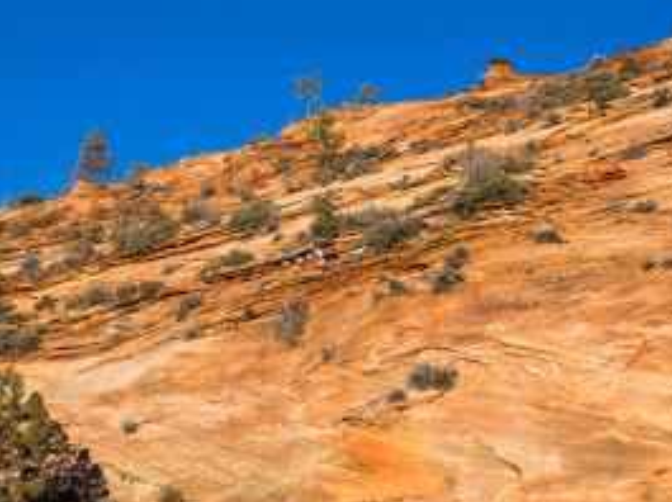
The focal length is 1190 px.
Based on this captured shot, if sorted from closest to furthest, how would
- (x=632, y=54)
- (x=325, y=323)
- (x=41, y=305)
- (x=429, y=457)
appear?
1. (x=429, y=457)
2. (x=325, y=323)
3. (x=41, y=305)
4. (x=632, y=54)

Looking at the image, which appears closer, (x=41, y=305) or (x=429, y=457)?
(x=429, y=457)

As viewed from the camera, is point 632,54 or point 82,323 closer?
point 82,323

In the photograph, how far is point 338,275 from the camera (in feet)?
148

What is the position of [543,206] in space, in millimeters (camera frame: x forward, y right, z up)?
(44212, 7592, 1567)

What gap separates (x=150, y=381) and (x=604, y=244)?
55.2 ft

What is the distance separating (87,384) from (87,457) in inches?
198

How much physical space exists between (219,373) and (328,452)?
23.8 feet

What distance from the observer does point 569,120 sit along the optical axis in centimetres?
5452

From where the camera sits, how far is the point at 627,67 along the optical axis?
2538 inches

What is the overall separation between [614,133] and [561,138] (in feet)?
9.36

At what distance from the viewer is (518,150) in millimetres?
52112

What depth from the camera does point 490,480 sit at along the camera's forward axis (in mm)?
32994

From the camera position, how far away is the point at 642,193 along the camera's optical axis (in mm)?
42731

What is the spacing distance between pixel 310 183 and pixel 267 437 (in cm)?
2725

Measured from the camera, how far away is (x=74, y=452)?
1564 inches

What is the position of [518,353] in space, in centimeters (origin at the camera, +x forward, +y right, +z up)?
(3654, 559, -318)

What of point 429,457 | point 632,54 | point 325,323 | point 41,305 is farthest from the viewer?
point 632,54

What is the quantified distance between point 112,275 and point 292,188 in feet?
47.8

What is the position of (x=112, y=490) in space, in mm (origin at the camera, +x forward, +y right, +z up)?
(38741, -7451, -7990)

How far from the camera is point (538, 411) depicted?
3449cm

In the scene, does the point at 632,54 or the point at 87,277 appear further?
the point at 632,54

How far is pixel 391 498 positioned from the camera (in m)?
34.3
